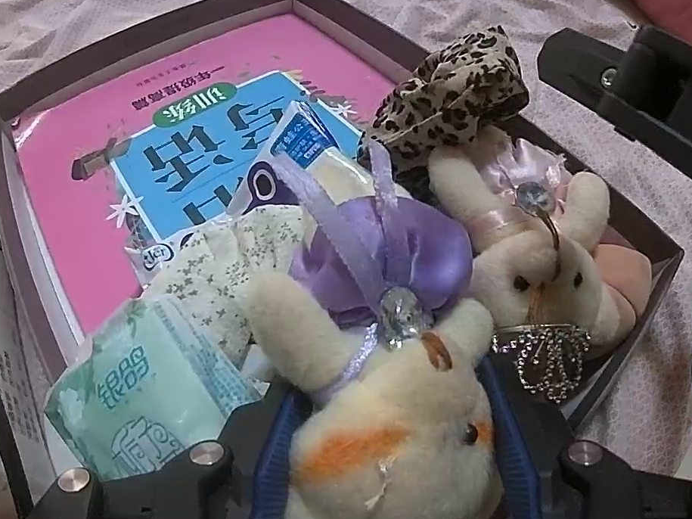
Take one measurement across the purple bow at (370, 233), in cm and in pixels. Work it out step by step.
Real size ≈ 3.9 cm
Edge pixels: (302, 244), (452, 220)
Apparent size = √((452 - 302)² + (244 - 220)²) = 152 px
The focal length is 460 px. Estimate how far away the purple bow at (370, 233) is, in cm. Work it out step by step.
Distance = focal length · real size / apparent size = 460 · 3.9 / 152 = 11.8 cm
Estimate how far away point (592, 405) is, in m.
0.138
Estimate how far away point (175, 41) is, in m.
0.253
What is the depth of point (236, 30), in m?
0.277
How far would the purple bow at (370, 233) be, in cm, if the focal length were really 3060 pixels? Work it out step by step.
Distance = focal length · real size / apparent size = 3060 · 3.9 / 152 = 78.5 cm
